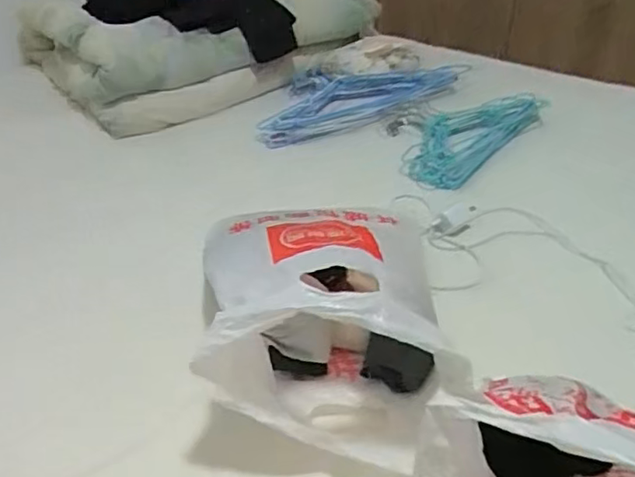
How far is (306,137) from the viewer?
1047 millimetres

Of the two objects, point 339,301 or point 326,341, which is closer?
point 339,301

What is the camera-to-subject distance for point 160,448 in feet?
1.800

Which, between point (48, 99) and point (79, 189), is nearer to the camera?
point (79, 189)

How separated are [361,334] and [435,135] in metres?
0.476

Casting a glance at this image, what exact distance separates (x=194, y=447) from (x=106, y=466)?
0.083 m

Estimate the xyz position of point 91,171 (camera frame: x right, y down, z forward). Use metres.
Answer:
(-0.395, -0.117, 0.971)

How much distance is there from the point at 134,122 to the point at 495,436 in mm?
798

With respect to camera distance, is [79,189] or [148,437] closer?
[148,437]

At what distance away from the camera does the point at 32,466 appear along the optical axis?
51.1 cm

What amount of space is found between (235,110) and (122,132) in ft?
0.758

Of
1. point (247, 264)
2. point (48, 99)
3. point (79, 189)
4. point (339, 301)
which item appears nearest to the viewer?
point (339, 301)

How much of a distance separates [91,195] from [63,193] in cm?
4.9

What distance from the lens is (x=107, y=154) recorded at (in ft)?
3.298

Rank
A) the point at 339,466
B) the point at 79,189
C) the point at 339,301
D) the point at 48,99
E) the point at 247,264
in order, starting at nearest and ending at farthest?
the point at 339,301 < the point at 339,466 < the point at 247,264 < the point at 79,189 < the point at 48,99

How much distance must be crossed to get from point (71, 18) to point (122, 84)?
0.169 metres

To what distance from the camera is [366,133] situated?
3.496ft

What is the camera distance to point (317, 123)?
106.4 cm

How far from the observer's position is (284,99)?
114.9 centimetres

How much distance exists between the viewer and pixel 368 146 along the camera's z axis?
1.024 m

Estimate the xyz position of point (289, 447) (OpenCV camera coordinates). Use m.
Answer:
(-0.029, 0.191, 0.554)

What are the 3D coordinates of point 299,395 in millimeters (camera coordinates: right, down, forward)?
(-21, 153, 591)

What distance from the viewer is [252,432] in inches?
22.30
